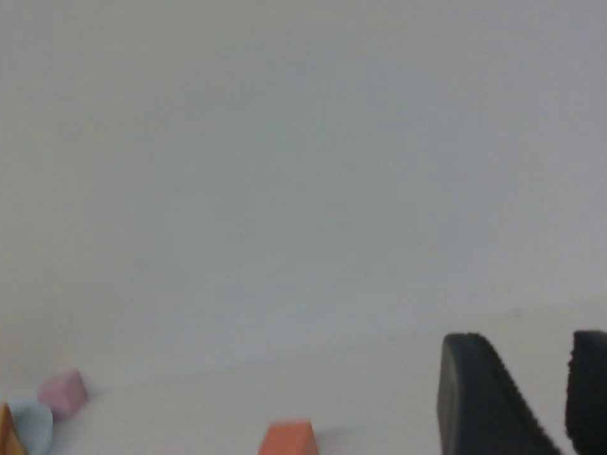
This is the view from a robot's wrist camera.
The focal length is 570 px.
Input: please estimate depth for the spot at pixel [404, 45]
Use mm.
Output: 499
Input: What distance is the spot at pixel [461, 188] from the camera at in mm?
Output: 541
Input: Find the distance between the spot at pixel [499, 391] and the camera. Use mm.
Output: 87
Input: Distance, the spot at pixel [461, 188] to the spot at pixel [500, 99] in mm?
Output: 86
